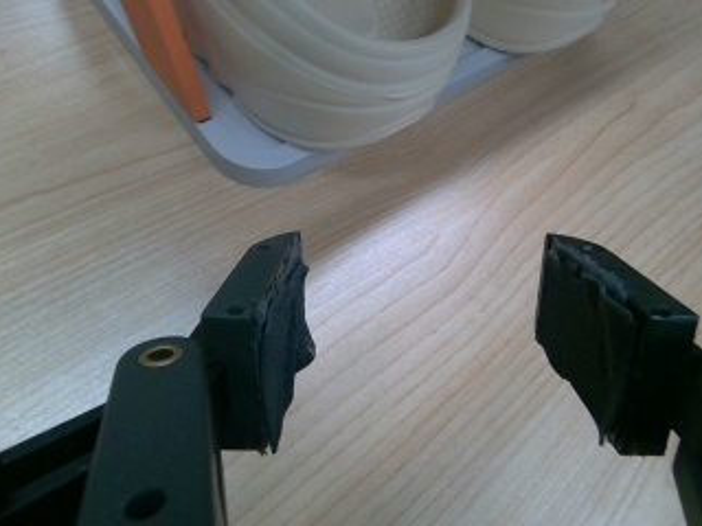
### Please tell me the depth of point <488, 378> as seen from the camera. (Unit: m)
0.175 m, roughly.

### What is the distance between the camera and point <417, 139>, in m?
0.212 m, roughly.

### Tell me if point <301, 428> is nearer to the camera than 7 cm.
nope

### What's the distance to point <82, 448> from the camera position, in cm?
It's roughly 6.7 cm from the lens.

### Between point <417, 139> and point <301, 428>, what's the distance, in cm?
Around 13.2 cm.

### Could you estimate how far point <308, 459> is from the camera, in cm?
The depth is 15.2 cm.

